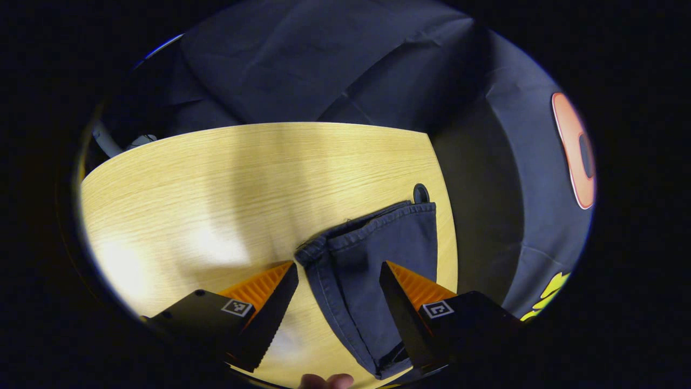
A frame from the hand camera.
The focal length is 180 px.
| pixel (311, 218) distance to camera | 165 millimeters |
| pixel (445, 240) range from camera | 338 millimeters |
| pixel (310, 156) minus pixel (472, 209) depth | -155 millimeters |
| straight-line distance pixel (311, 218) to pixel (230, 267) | 94 millimeters |
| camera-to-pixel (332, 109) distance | 485 millimeters |
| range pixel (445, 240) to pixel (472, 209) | 109 millimeters |
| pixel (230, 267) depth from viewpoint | 111 millimeters |
